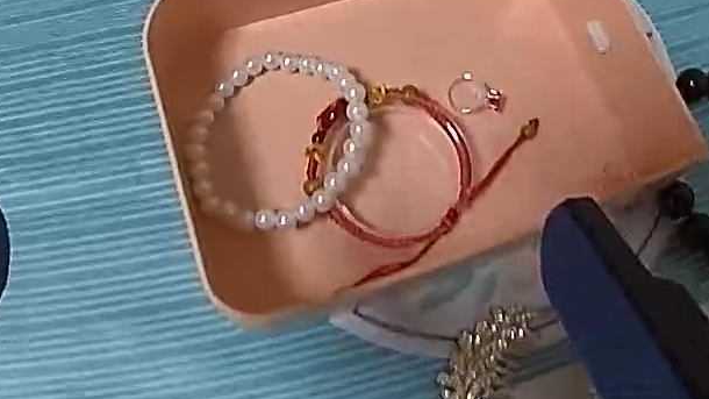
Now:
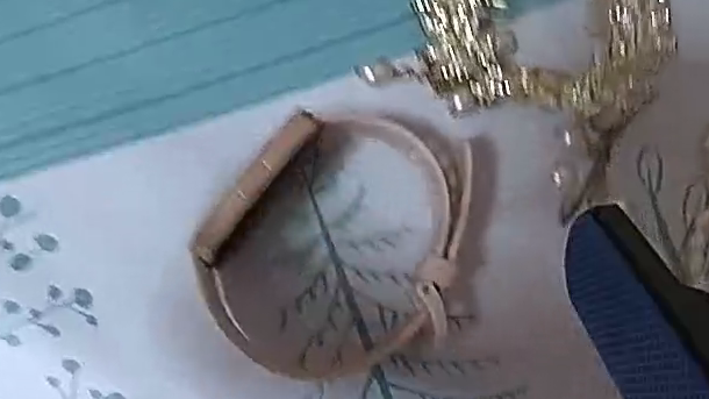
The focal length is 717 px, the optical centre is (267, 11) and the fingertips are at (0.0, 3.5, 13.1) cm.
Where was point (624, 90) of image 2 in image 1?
out of view
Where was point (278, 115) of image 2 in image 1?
out of view
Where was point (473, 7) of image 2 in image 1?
[483, 389]
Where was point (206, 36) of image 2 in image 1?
[267, 390]
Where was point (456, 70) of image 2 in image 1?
out of view
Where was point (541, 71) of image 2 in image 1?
out of view
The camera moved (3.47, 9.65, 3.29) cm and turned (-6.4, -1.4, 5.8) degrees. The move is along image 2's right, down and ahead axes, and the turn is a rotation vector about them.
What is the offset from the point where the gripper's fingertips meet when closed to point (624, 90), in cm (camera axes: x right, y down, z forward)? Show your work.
Same point in image 1: out of view, so can't triangulate
Estimated depth ≈ 16.9 cm
Right of the camera ≈ 9.3 cm
Down from the camera ≈ 2.0 cm
Offset = (right, down, depth) - fingertips = (9.3, 2.0, 16.9) - (0.0, 3.5, 13.1) = (9.3, -1.5, 3.8) cm
Between the fingers? no
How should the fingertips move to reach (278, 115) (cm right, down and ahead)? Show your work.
Same point in image 1: out of view, so can't triangulate
Estimated depth ≈ 19.1 cm
Right of the camera = (x - centre x) · depth / focal length = (278 - 267) · 19.1 / 717 = 0.3 cm
Down from the camera = (y - centre y) · depth / focal length = (115 - 11) · 19.1 / 717 = 2.8 cm
Offset = (right, down, depth) - fingertips = (0.3, 2.8, 19.1) - (0.0, 3.5, 13.1) = (0.3, -0.7, 6.0) cm
Between the fingers? no
